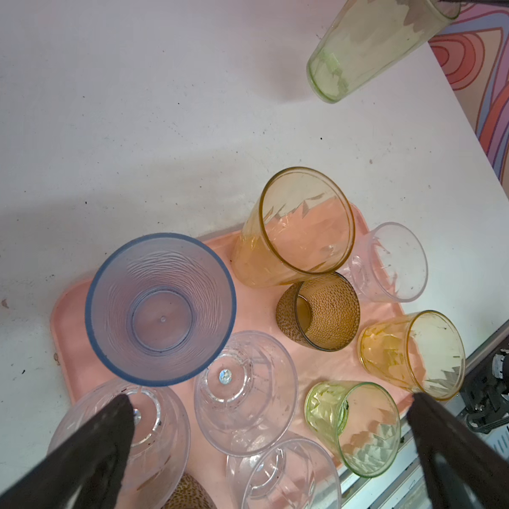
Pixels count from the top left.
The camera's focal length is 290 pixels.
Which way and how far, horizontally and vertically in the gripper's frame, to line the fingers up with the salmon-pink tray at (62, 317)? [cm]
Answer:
The alignment correction needed for the salmon-pink tray at (62, 317) in the gripper frame is 18.9 centimetres to the left and 8.1 centimetres down.
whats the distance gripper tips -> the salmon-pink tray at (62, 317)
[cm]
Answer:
Measured from the fingertips, the salmon-pink tray at (62, 317) is 25.4 centimetres away.
